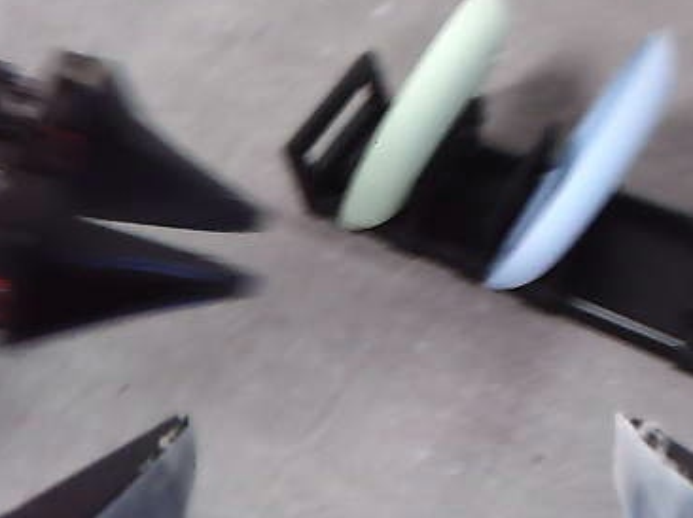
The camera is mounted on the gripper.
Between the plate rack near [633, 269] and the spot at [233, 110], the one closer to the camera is the plate rack near [633, 269].
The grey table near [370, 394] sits 60 cm from the camera.
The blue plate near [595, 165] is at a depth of 47 cm.
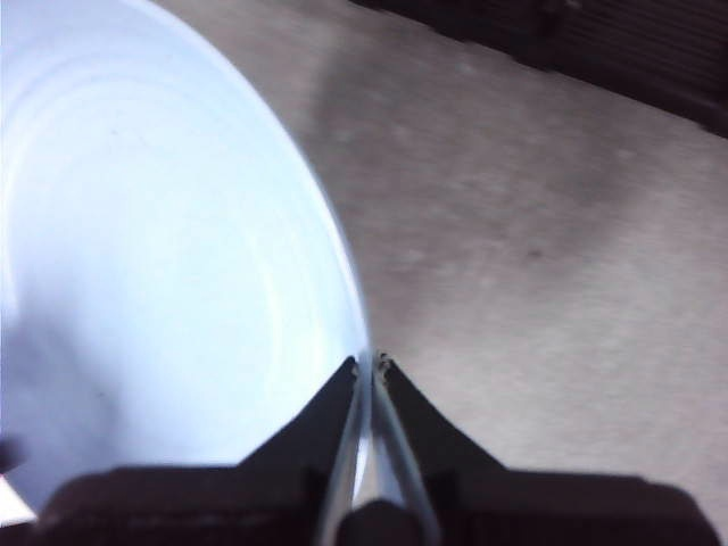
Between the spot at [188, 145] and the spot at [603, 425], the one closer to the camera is the spot at [188, 145].
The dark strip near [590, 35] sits 29 cm from the camera.
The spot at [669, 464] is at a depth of 31 cm.
